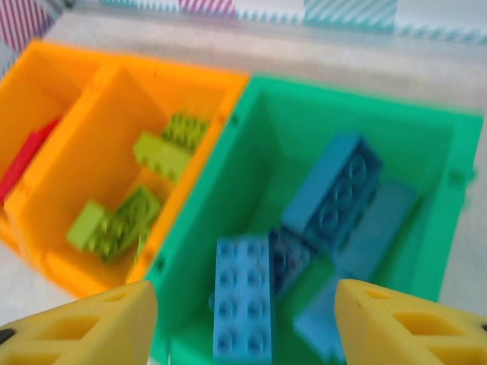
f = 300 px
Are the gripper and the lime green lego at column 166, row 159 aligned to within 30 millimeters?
no

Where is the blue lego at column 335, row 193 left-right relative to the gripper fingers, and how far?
right: 51 millimeters

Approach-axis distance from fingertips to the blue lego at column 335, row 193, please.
79 millimeters

